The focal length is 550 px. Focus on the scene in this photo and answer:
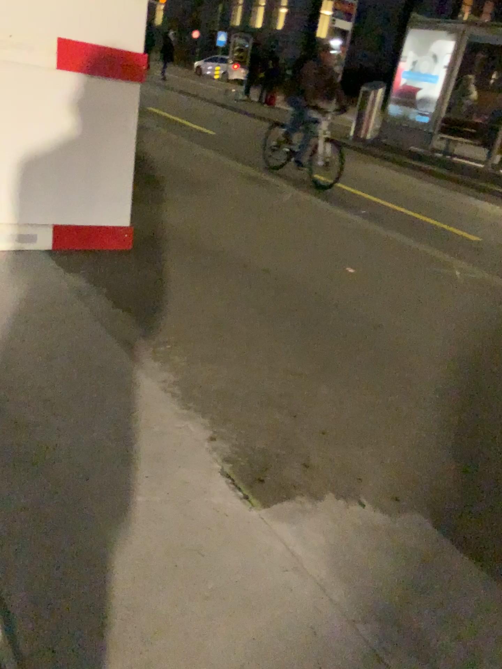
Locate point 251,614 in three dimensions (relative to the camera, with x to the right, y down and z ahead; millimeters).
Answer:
(2, 665, 1280)

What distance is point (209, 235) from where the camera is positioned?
4121mm

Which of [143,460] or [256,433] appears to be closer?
[143,460]

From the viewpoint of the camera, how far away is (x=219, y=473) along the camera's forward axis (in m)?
1.72

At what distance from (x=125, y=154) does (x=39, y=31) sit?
2.42ft

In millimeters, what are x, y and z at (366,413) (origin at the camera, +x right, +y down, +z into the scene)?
(470, 347, 2238)

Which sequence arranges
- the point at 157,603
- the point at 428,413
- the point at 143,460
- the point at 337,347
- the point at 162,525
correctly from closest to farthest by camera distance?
the point at 157,603, the point at 162,525, the point at 143,460, the point at 428,413, the point at 337,347

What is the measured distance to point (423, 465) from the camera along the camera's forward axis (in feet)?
6.53

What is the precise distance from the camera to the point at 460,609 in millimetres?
1422

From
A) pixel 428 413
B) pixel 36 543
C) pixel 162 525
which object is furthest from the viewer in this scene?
pixel 428 413

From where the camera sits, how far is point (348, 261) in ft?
14.0

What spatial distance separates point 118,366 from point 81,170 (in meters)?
1.48

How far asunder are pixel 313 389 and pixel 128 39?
212cm

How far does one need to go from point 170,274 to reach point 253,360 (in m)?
1.03

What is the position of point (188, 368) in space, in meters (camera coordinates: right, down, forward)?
(-0.25, 0.17, 2.27)

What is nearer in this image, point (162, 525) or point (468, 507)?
point (162, 525)

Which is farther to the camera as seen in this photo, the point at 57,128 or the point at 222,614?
the point at 57,128

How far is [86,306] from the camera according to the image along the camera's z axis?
2635mm

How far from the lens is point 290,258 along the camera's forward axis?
13.1ft

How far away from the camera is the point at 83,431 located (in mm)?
1760

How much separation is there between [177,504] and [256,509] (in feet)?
0.75

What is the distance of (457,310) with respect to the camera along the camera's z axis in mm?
3682

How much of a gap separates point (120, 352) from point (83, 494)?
837 millimetres
